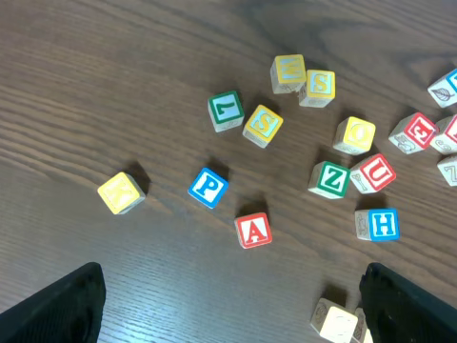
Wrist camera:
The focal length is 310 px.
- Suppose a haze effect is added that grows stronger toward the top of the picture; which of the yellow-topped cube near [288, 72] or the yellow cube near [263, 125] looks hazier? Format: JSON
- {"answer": "the yellow-topped cube"}
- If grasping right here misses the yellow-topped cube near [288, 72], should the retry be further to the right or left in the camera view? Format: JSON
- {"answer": "right"}
